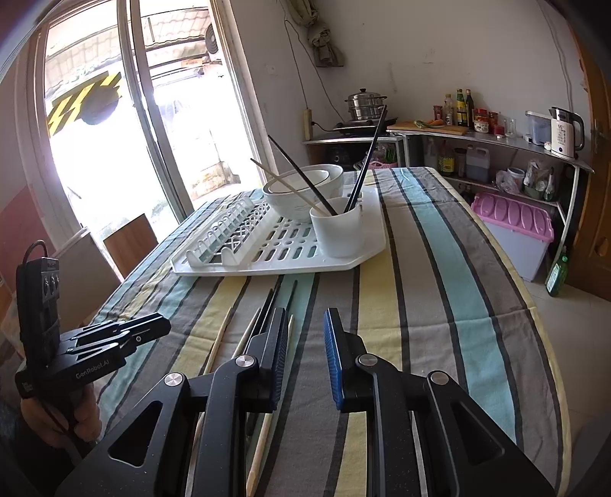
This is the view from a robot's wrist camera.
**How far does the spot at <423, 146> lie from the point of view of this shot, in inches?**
50.9

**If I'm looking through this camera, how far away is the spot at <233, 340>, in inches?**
10.0

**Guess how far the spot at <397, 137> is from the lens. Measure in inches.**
43.1

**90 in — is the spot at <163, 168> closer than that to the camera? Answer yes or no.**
Yes.

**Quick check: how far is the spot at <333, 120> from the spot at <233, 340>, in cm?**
188.6

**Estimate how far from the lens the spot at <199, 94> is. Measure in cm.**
236.9

